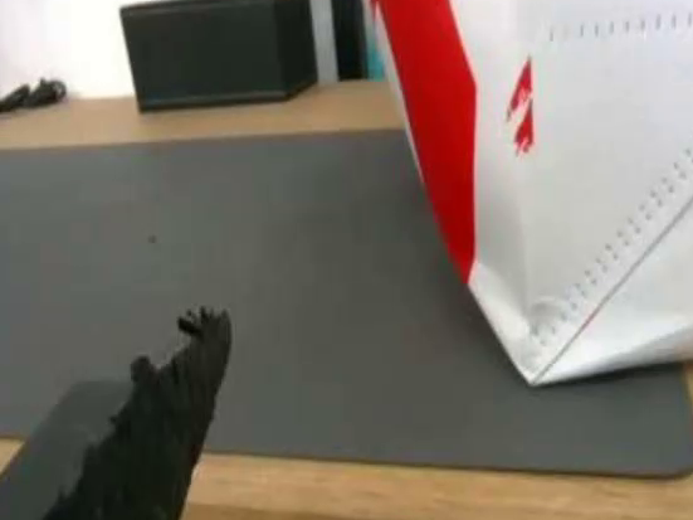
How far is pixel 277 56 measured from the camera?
77.5cm

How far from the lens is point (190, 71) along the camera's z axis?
812 millimetres

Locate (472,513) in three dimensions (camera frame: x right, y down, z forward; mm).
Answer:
(38, 57, 177)

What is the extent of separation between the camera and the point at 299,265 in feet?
1.145

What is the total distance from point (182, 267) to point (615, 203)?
0.834 feet

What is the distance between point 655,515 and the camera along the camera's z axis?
0.529 ft

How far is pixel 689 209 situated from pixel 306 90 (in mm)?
680

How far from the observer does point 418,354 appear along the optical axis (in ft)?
0.830

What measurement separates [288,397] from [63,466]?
16.0cm

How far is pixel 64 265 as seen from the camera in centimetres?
41.4

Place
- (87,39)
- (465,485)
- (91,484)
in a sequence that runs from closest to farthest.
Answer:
(91,484) → (465,485) → (87,39)

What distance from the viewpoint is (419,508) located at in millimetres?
184

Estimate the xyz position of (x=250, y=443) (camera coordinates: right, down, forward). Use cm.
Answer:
(-3.4, 5.0, 22.4)

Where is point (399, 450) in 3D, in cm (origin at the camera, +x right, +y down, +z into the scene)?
(1.8, 4.9, 20.5)

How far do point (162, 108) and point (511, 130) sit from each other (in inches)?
27.30

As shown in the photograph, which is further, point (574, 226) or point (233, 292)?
point (233, 292)

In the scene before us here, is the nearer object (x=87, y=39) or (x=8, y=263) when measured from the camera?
(x=8, y=263)

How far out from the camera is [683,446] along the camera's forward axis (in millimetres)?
179

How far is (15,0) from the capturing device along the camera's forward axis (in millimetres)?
1015

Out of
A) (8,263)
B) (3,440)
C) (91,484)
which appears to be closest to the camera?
(91,484)

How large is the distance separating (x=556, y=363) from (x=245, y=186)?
320mm

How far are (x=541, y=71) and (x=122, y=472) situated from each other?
0.555 feet

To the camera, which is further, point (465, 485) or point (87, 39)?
point (87, 39)
